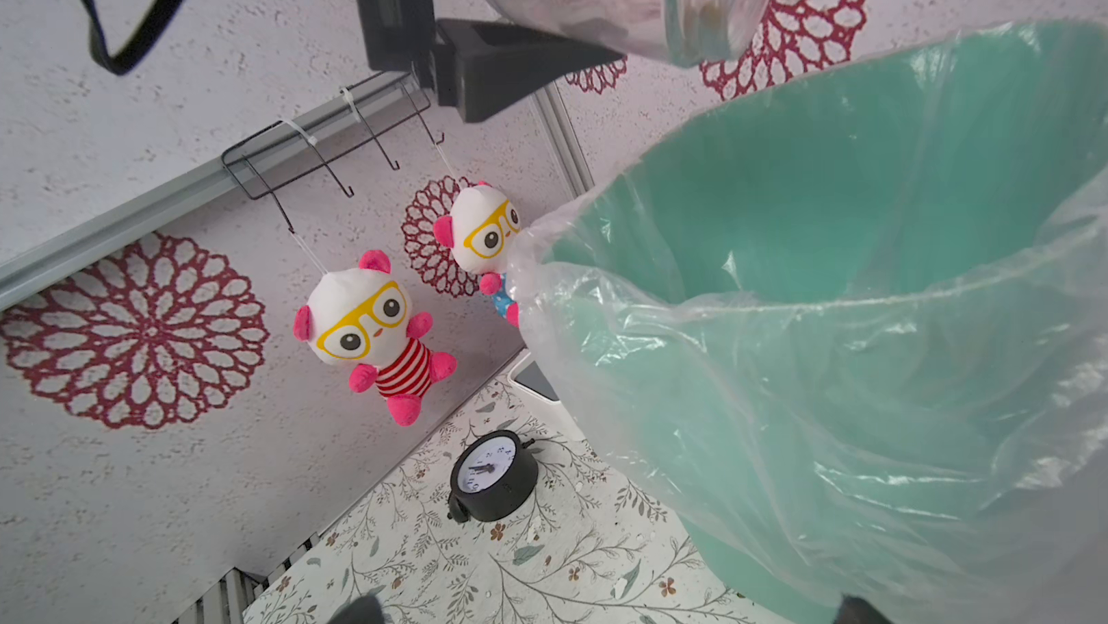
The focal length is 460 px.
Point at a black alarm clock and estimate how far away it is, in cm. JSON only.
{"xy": [495, 471], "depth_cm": 48.9}
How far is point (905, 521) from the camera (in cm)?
14.6
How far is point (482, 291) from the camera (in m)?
0.692
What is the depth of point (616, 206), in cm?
27.1
